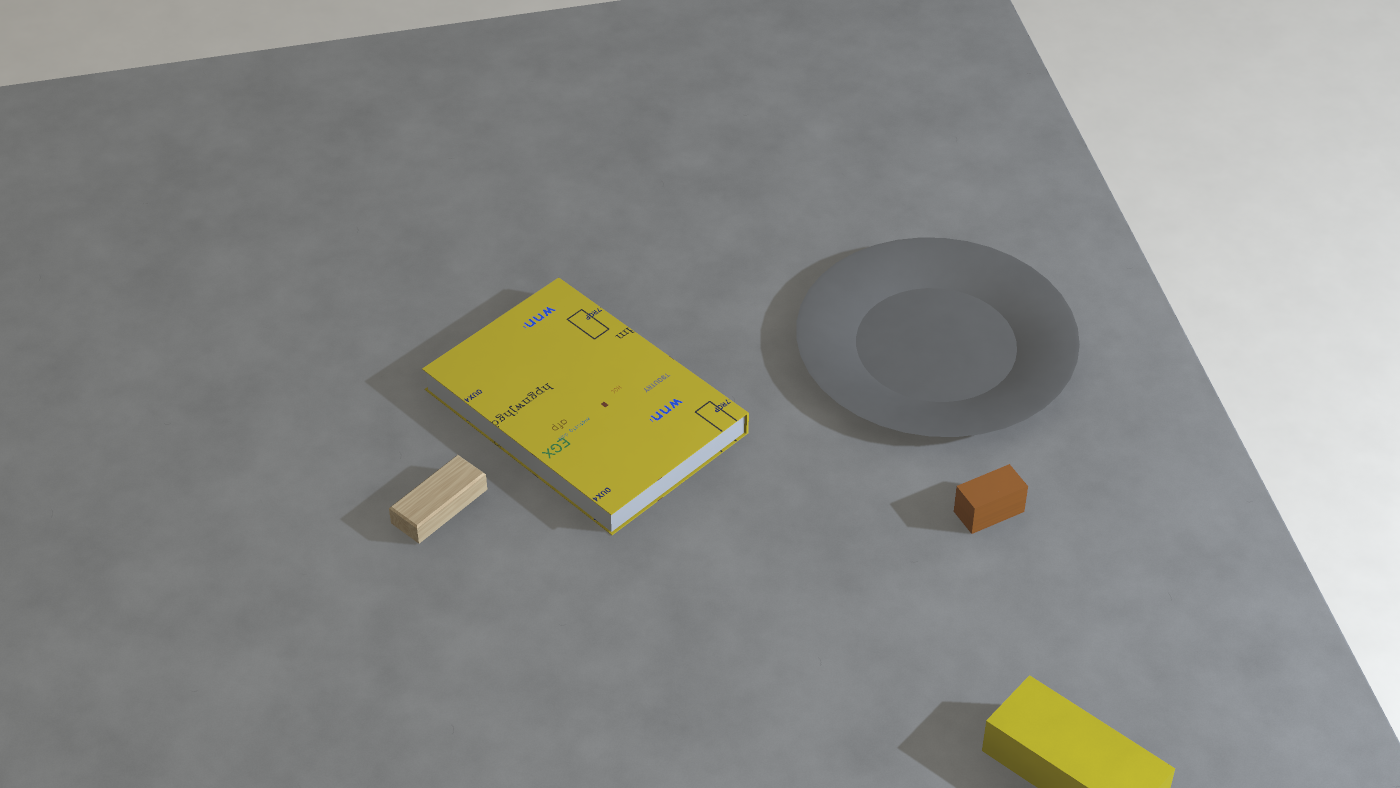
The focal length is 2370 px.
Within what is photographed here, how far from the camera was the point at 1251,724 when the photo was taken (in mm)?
1518

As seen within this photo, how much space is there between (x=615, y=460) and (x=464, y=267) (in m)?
0.25

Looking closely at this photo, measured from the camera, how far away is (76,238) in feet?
6.02

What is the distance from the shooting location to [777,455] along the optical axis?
5.509 ft

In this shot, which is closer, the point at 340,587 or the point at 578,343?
the point at 340,587

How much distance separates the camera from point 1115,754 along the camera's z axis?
1.46m

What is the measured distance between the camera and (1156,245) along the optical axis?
285.0 cm

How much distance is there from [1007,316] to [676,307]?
0.811 feet

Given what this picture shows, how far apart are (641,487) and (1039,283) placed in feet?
1.19

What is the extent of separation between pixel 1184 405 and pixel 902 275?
23.4cm

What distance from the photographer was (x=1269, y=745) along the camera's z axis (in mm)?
1507

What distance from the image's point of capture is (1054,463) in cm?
167.4

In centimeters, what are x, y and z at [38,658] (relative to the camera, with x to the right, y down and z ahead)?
(-43.3, 17.3, 155.6)

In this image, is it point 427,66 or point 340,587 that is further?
point 427,66

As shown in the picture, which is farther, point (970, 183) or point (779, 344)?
point (970, 183)

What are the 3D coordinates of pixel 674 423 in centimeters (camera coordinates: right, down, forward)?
(-1.8, 2.1, 167.0)

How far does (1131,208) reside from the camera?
9.502ft
